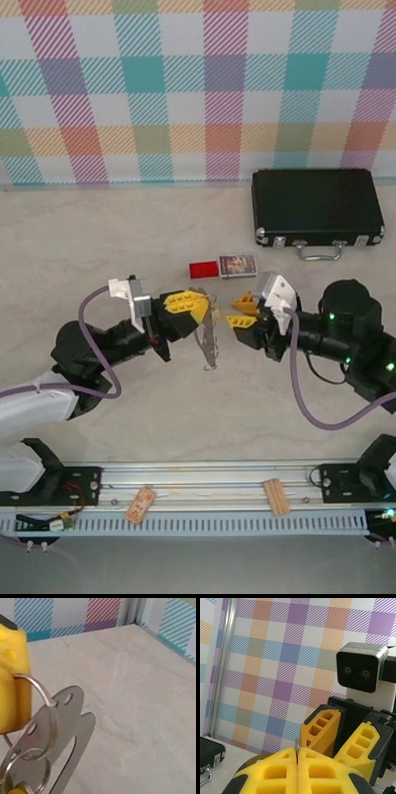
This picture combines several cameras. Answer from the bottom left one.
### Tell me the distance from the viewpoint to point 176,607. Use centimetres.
86.2 centimetres

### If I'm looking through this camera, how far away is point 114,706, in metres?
0.649 metres

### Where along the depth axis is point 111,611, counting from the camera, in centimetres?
94.0 centimetres

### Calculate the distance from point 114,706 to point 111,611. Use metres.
0.357 metres

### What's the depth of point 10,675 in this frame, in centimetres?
9.9 centimetres

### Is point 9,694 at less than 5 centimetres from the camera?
no

